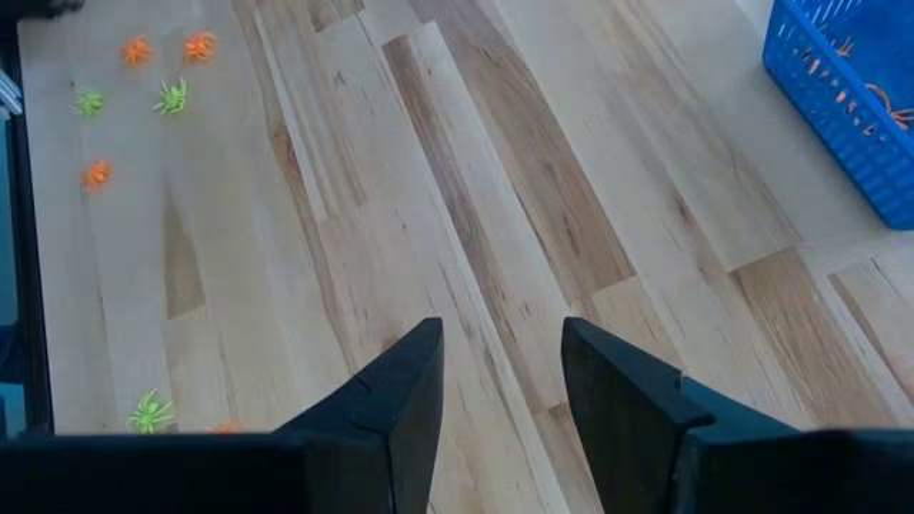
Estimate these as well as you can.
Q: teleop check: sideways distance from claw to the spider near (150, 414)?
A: Left: 22.4 centimetres.
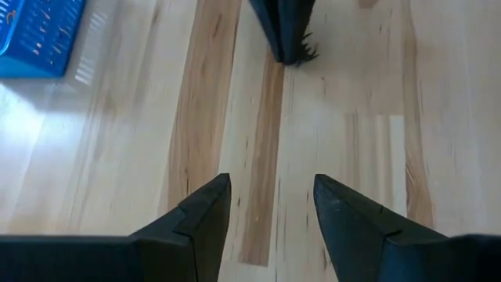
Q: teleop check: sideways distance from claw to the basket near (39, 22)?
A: Left: 19.3 centimetres.
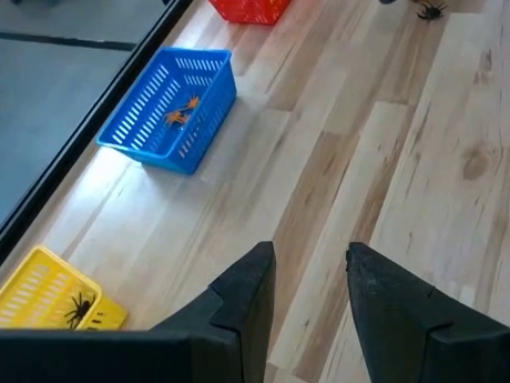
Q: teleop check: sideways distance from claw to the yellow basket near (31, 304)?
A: Left: 26.3 centimetres.
